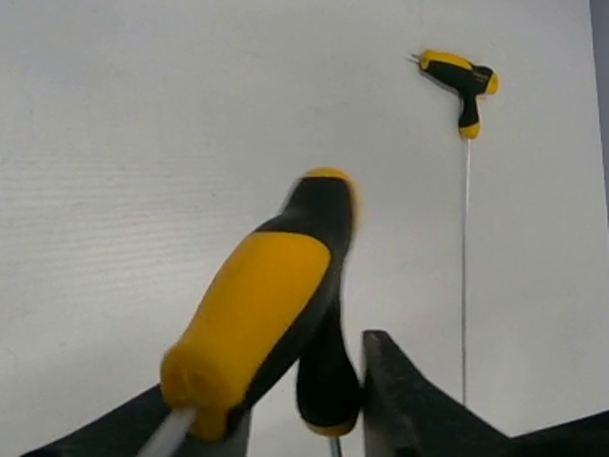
- sensor-to-T-handle key at (261, 300) distance: 9.5 centimeters
- relative depth pixel (549, 115) wrt pixel (311, 74): 17.8 centimeters
- farther object (pixel (130, 123) | pixel (406, 230)): pixel (406, 230)
